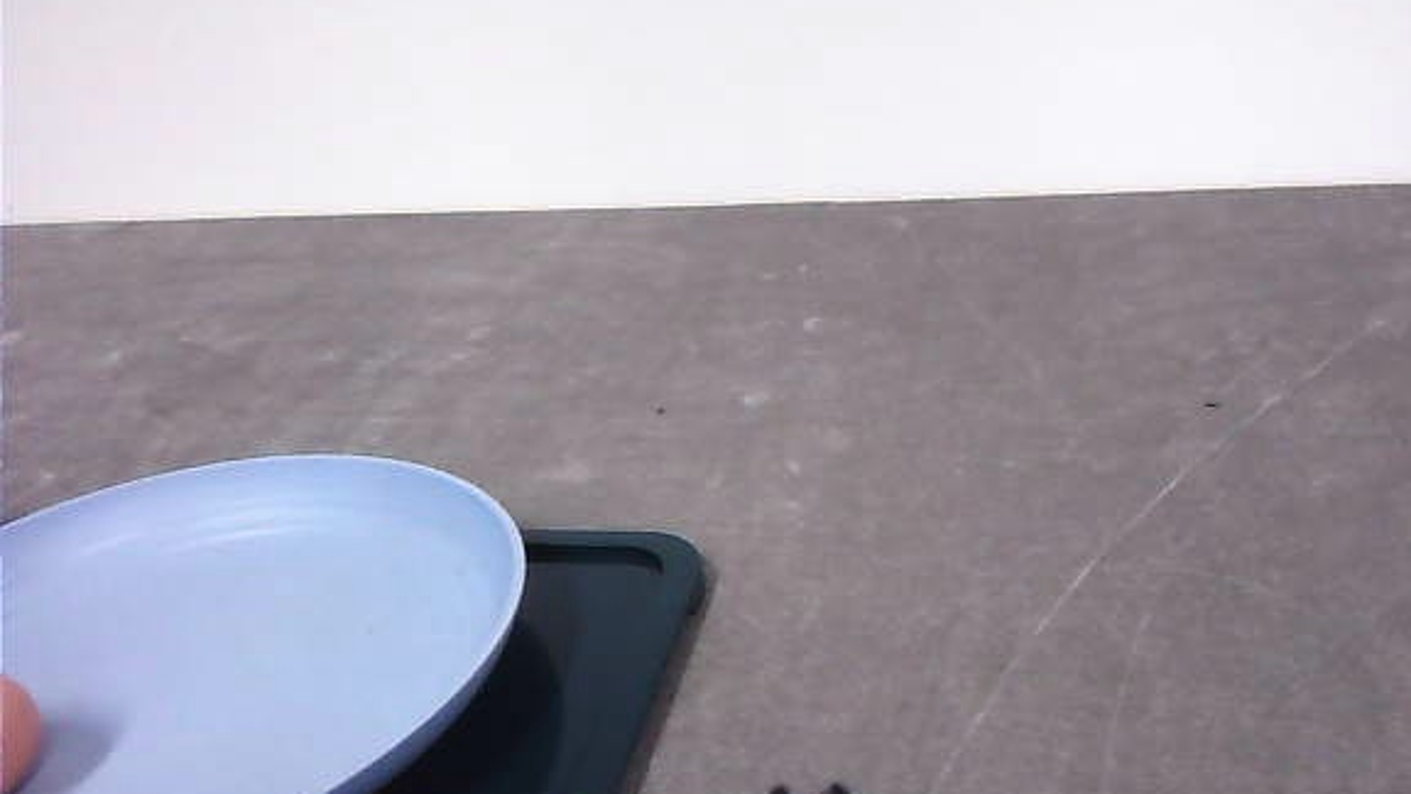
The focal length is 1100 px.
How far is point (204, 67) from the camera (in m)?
0.68
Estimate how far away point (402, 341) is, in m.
0.54
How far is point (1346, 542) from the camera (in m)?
0.36
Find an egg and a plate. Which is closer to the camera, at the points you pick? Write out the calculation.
Egg: pixel (18, 714), depth: about 27.7 cm
Plate: pixel (241, 640), depth: about 33.3 cm
Depths: 27.7 < 33.3
Closer to the camera: egg
